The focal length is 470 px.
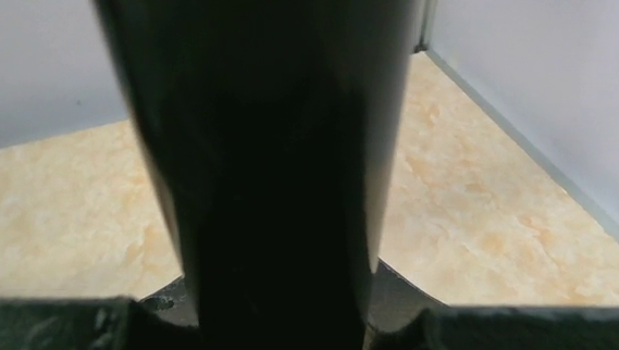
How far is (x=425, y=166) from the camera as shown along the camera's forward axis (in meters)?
0.540

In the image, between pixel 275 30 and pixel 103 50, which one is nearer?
pixel 275 30

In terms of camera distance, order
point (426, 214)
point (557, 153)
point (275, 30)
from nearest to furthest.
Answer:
1. point (275, 30)
2. point (426, 214)
3. point (557, 153)

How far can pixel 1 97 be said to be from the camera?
586 mm

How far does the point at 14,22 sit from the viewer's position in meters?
0.531

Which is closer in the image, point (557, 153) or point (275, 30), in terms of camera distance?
point (275, 30)

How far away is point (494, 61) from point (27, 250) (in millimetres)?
586

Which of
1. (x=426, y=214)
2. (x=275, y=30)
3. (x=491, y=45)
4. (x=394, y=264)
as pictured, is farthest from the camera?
(x=491, y=45)

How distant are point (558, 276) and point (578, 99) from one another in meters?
0.198

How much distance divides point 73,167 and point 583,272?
54.9 centimetres

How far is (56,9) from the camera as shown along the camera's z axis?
53.7cm

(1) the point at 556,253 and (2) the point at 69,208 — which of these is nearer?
(1) the point at 556,253

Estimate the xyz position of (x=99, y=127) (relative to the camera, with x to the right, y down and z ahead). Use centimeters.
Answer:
(-26.4, -6.0, 58.7)

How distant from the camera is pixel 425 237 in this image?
0.474 m

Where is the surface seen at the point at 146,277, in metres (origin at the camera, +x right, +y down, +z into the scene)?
(-0.153, 0.096, 0.446)

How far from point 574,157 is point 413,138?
0.596ft

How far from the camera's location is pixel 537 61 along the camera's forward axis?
54.1 cm

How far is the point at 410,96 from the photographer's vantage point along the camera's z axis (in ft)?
2.057

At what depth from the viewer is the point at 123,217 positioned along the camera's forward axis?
1.616 feet

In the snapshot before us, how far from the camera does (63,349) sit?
0.107 feet

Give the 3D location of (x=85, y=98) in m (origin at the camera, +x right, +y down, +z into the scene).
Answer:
(-0.303, -0.104, 0.628)

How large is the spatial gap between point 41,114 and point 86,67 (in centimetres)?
9.2

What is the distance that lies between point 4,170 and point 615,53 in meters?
0.667
